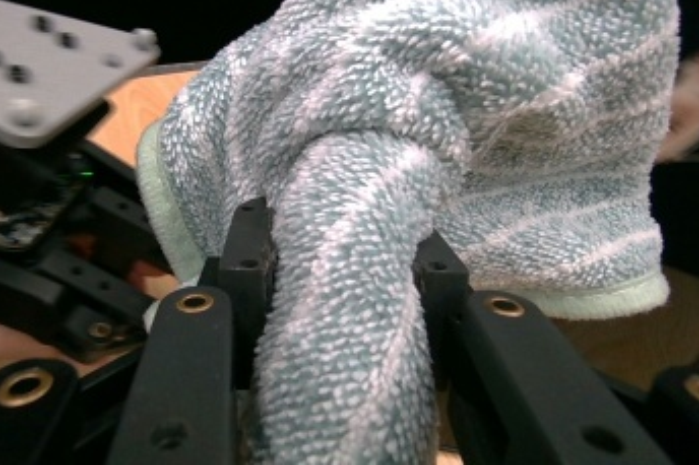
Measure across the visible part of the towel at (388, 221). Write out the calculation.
Actual span ≈ 13.8 cm
Edges: (153, 221), (655, 221)
Apparent span = 655 - 153 = 502 px
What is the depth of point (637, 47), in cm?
8.8
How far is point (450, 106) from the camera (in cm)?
8.6
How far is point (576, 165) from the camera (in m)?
0.103
